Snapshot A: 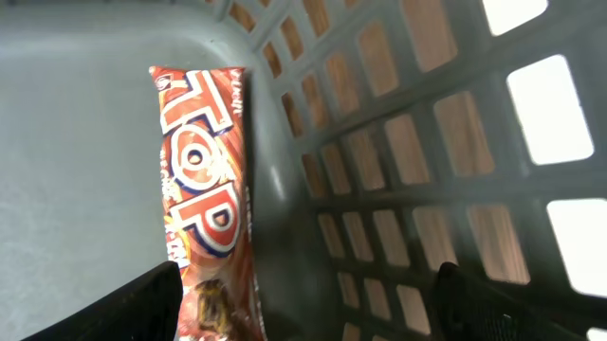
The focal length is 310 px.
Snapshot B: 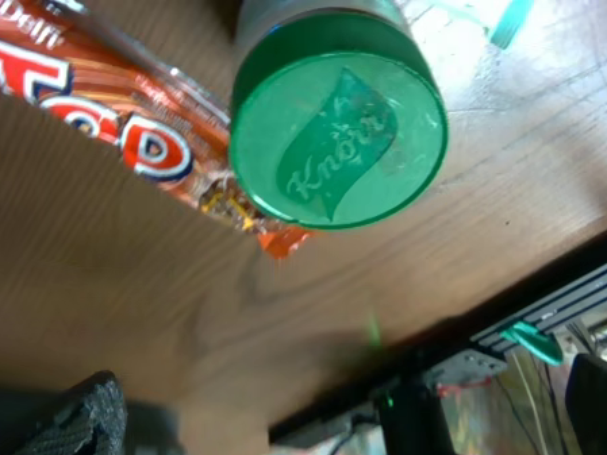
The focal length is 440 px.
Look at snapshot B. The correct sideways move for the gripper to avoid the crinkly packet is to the right.
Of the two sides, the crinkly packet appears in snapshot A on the left.
